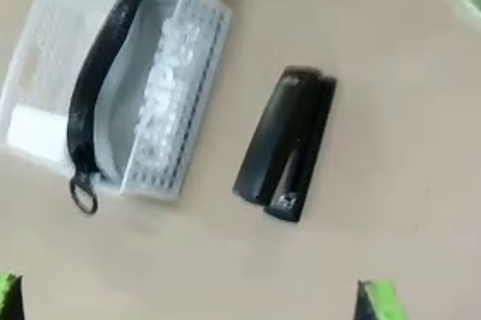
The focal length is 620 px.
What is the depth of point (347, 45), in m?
0.481
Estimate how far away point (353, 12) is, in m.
0.487
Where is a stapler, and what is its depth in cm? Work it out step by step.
Position in the image: (284, 143)
Endpoints: (264, 209), (311, 68)
Size in pixels = sqrt((311 - 264)^2 + (209 - 68)^2) = 149 px
Actual size ≈ 11.2 cm
Depth = focal length * actual size / size in pixels = 620 * 11.2 / 149 = 46.6 cm
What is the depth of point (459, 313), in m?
0.348
